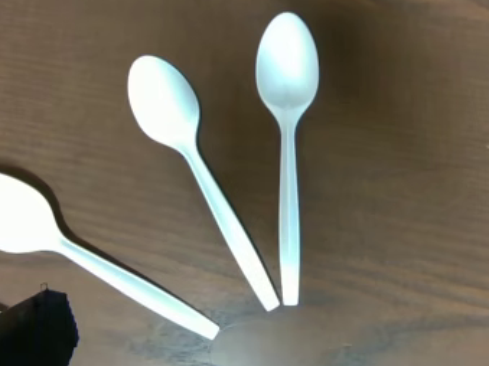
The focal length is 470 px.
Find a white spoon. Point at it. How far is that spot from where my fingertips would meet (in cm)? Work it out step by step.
Where the fingertips would meet: at (282, 317), depth ≈ 9.5 cm
White spoon: at (287, 55), depth ≈ 27.9 cm
Ahead = object depth - fingertip depth = 27.9 - 9.5 = 18.4 cm
Right of the fingertips ≈ 0.1 cm
Down from the fingertips ≈ -9.1 cm
Straight-line distance = √(ahead² + right² + down²) = √(18.4² + 0.1² + (-9.1)²) = 20.5 cm
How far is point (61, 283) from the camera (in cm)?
25.9
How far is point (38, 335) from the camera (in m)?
0.084
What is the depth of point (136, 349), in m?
0.254
